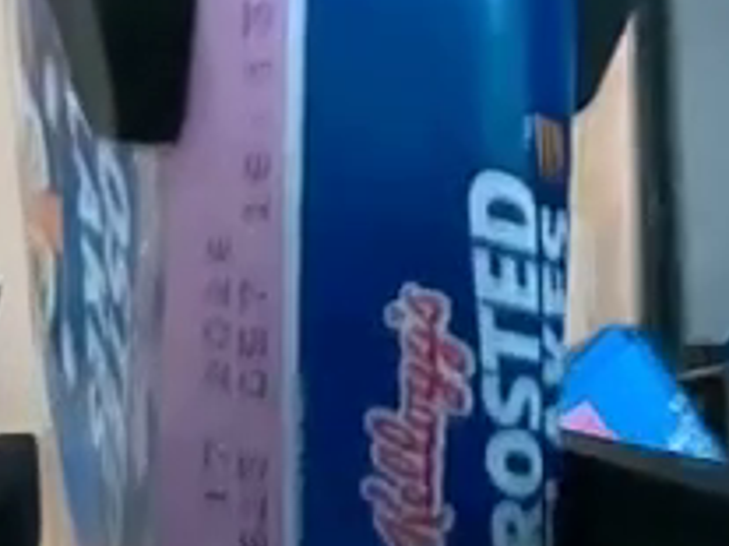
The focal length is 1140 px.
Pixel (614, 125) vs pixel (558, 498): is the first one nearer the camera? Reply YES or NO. NO
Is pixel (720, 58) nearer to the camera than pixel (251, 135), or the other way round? pixel (251, 135)
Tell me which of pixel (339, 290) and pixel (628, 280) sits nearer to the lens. pixel (339, 290)
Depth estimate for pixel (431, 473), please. 0.09 metres
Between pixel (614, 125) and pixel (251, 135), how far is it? 0.46 metres
